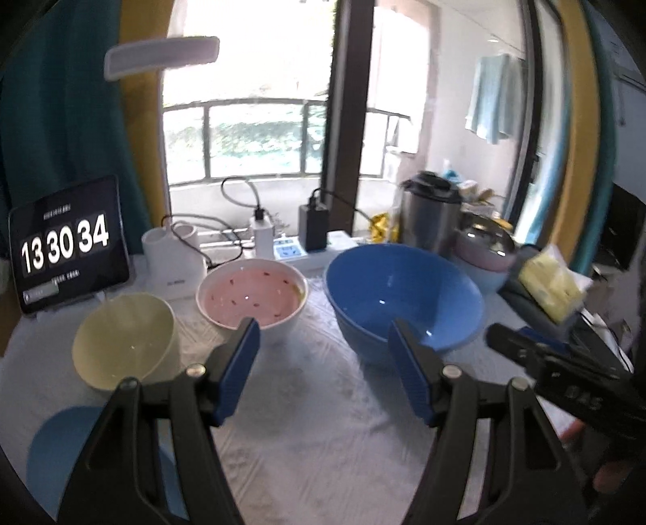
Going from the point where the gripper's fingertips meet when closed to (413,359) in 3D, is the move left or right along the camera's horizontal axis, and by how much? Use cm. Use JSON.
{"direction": "right", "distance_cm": 3.5}

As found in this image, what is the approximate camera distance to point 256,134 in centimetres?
132.5

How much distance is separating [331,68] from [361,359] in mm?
534

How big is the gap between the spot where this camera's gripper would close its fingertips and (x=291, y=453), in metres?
0.127

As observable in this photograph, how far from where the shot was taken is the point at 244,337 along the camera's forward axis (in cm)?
9.5

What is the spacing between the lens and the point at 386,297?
0.300m

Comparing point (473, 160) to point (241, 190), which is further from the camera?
point (473, 160)

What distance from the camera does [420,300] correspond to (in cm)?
28.6

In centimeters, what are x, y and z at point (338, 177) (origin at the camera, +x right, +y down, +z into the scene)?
(3.7, -17.4, 49.7)

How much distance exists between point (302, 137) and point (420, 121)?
116.1 centimetres

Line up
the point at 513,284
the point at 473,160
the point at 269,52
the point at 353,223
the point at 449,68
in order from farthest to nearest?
the point at 473,160, the point at 449,68, the point at 269,52, the point at 353,223, the point at 513,284

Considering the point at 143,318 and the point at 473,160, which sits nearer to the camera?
the point at 143,318

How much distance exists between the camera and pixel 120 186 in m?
0.275

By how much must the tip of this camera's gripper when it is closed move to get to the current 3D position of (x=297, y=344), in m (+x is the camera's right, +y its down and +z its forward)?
(-0.026, 0.058, 0.132)

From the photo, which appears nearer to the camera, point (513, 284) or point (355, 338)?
point (355, 338)

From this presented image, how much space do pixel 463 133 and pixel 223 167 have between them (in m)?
2.195

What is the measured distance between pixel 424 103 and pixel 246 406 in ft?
7.713

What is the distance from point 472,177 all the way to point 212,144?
91.26 inches

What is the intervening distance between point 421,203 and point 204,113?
4.675 feet

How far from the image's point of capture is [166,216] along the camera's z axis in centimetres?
30.3

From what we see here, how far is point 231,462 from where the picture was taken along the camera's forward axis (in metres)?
0.140

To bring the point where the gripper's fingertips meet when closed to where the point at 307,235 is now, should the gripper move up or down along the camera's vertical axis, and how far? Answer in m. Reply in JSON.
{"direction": "up", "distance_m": 0.073}

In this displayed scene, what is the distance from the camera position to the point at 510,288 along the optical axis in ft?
1.075

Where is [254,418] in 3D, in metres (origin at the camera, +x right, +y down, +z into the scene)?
(-0.059, 0.139, 0.181)

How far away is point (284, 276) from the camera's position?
295 millimetres

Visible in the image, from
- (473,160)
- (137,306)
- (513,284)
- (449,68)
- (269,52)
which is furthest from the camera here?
(473,160)

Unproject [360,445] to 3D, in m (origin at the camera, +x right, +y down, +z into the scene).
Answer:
(0.034, 0.157, 0.165)
